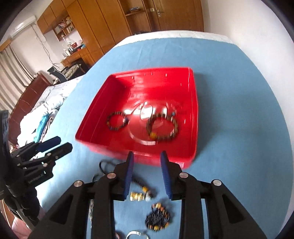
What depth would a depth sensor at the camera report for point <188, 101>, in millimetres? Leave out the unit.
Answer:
272
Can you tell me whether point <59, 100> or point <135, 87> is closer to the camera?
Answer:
point <135, 87>
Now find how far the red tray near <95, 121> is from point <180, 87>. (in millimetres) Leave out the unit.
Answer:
253
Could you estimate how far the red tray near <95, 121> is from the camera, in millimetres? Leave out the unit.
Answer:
279
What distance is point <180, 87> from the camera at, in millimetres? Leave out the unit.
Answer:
302
